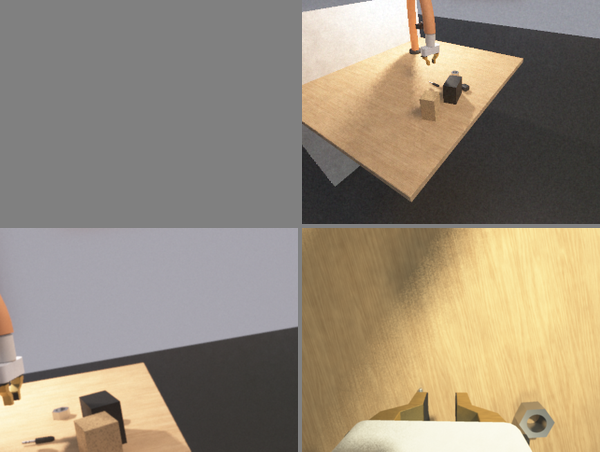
Depth estimate for the nut seen at (537, 426), please.

23.6cm

Depth estimate for point (305, 398), please.

25.9cm

Depth estimate for point (444, 252), please.

22.4cm

